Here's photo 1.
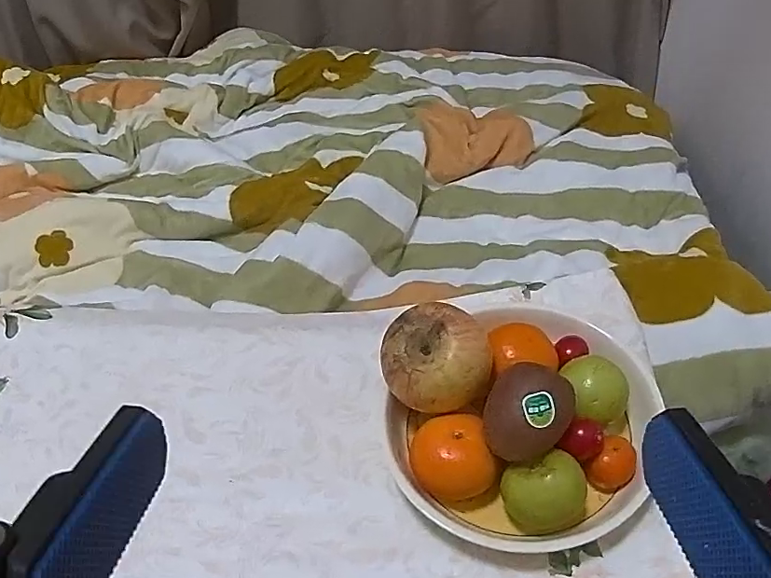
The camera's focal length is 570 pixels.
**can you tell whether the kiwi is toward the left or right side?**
Right

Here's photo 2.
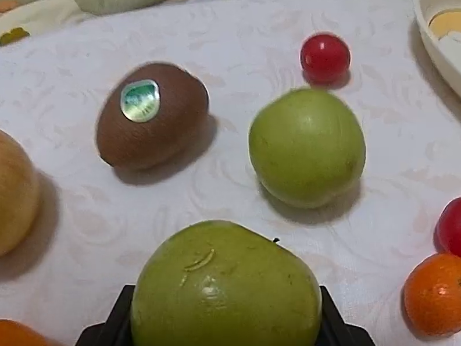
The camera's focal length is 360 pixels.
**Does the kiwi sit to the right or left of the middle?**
Left

